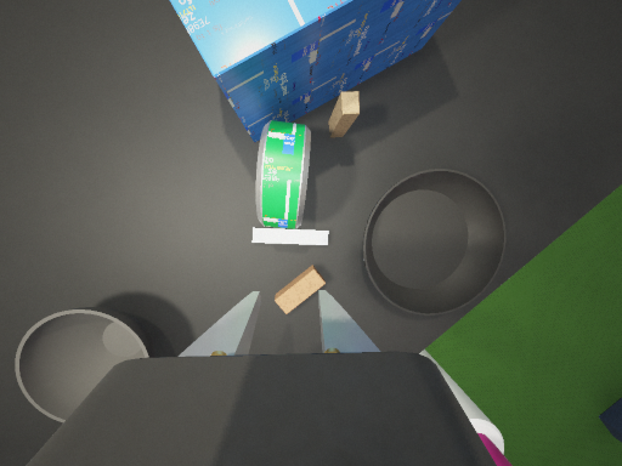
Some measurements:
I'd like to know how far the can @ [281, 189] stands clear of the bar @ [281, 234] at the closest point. 1.6 centimetres
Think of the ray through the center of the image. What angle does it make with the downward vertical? 8 degrees
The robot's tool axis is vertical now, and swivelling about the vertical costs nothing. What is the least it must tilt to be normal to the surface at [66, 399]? 67 degrees
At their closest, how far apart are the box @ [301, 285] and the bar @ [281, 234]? 2.3 centimetres
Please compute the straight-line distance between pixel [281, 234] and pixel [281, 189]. 8.6 centimetres
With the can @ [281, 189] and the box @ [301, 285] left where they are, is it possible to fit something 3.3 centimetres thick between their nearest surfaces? yes
